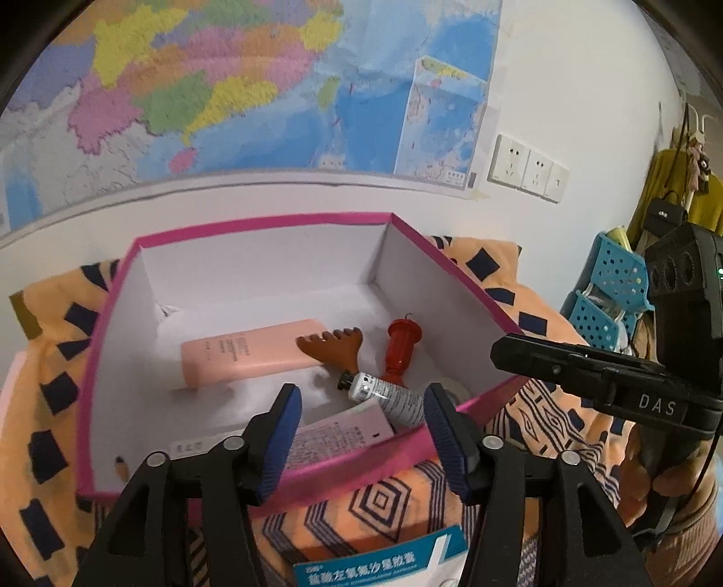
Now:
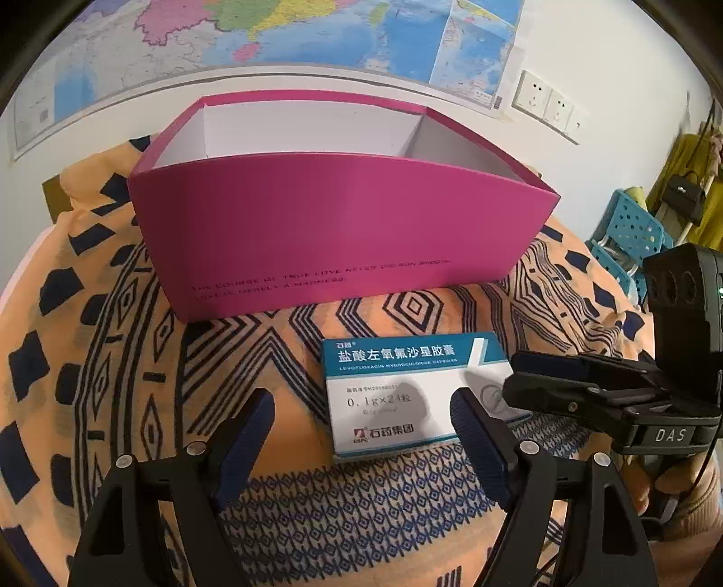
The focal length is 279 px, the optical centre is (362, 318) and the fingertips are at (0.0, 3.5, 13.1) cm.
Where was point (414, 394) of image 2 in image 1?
out of view
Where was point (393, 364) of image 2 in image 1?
[357, 580]
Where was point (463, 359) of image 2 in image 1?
[423, 563]
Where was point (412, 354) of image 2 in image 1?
[374, 569]
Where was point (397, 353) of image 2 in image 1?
[361, 570]
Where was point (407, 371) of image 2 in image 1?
[369, 583]
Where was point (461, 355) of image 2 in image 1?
[421, 559]
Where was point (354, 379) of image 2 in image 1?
out of view
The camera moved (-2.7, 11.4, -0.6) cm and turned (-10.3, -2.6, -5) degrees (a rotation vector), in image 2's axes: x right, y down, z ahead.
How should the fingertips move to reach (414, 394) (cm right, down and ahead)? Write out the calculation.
Same point in image 1: out of view, so can't triangulate
Depth by eye ~ 13.8 cm
Right of the camera ~ 2.6 cm
Down from the camera ~ 4.0 cm
From the fingertips = (right, down, depth) - fingertips = (2.6, 4.0, 13.8) - (0.0, 3.5, 13.1) = (2.6, 0.5, 0.7) cm
If I closed now, would that point be between the fingertips? maybe
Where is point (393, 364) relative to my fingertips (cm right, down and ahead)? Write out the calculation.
Same point in image 1: (357, 580)
Lens distortion: too large to triangulate
Depth by eye ~ 14.8 cm
Right of the camera = (x - centre x) * depth / focal length = (393 - 362) * 14.8 / 279 = 1.6 cm
Down from the camera = (y - centre y) * depth / focal length = (364 - 318) * 14.8 / 279 = 2.4 cm
From the fingertips = (right, down, depth) - fingertips = (1.6, 2.4, 14.8) - (0.0, 3.5, 13.1) = (1.6, -1.1, 1.7) cm
If I closed now, would that point be between the fingertips? no
